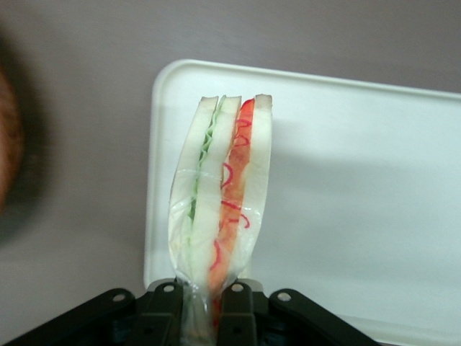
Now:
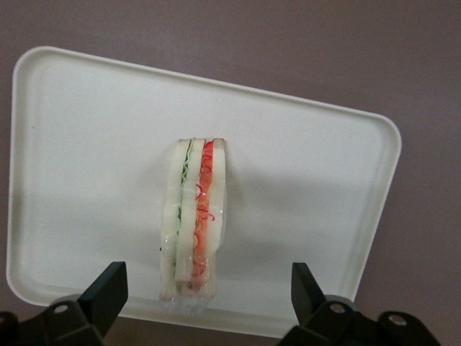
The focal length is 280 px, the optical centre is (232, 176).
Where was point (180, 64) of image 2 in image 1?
[316, 68]
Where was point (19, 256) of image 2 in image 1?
[153, 262]
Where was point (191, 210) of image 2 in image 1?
moved
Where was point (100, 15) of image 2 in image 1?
[236, 24]
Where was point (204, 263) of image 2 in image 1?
moved
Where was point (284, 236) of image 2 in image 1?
[419, 241]
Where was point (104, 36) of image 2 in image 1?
[239, 45]
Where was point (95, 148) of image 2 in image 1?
hidden
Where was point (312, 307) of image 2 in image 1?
on the gripper
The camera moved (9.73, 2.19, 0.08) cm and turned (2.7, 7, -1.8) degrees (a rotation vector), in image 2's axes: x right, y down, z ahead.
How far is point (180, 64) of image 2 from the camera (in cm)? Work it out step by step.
Match in image 1: (316, 68)
Lens distortion: small
With the camera's turn undone = (316, 68) rotated by (-2.7, -7, 1.8) degrees = (282, 88)
Shift in x = 282 - 180 = 102 px
Pixels from centre = 282 - 232 = 50 px
Depth = (focal length * move right - pixels from centre * move ahead) / shift = (280 * 9.73 - 50 * 0.08) / 102 = (2724.4 - 4) / 102 = 2720.4 / 102 = 26.7 cm
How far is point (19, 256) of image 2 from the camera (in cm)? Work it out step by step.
Match in image 1: (153, 262)
Lens distortion: small
With the camera's turn undone = (153, 262) rotated by (-2.7, -7, 1.8) degrees = (110, 278)
Shift in x = 110 - 19 = 91 px
Pixels from centre = 110 - 232 = -122 px
Depth = (focal length * move right - pixels from centre * move ahead) / shift = (280 * 9.73 - (-122) * 0.08) / 91 = (2724.4 - (-9.76)) / 91 = 2734.16 / 91 = 30.0 cm
